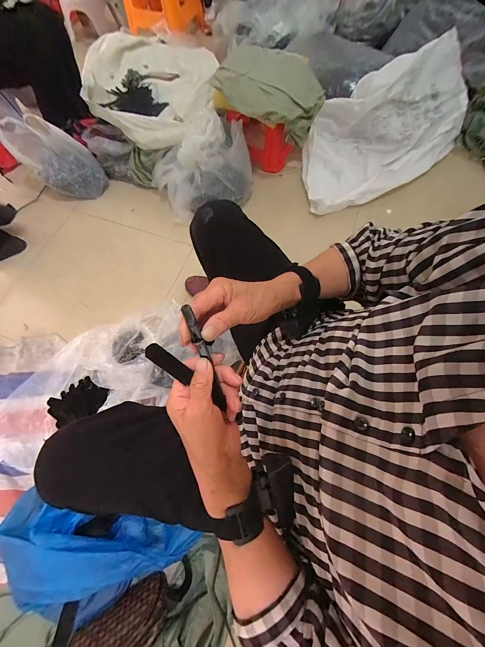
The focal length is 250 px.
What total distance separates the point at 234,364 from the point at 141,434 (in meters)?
0.33

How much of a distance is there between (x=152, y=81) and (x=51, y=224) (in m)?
0.82

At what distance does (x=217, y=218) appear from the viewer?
486 mm

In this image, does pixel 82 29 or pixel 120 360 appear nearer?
pixel 120 360

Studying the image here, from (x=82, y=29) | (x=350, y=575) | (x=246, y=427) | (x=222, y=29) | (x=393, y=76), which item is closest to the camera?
(x=350, y=575)

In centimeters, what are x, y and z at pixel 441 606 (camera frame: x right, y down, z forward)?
(12.1, 17.2, 15.1)

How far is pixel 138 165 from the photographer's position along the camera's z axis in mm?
1135

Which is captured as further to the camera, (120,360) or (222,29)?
(222,29)

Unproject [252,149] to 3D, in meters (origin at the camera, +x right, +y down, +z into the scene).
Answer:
(0.047, -0.796, 1.132)

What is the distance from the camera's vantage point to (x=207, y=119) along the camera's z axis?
951mm

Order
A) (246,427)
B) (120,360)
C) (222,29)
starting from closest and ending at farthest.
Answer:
(246,427), (120,360), (222,29)

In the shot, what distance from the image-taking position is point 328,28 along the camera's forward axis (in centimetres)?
131.0

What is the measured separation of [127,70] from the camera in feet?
4.01

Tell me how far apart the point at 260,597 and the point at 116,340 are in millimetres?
827

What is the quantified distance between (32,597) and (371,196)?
164.1 cm

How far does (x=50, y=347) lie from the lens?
0.90 metres

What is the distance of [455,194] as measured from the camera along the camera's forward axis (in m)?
1.18

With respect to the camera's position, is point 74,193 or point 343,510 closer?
point 343,510

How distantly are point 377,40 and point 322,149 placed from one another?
71.8cm

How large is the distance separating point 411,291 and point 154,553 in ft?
2.69

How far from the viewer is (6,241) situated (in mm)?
1042

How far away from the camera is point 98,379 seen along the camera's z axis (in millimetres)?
794

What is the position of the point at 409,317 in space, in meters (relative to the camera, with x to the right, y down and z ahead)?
(0.156, -0.005, 0.232)
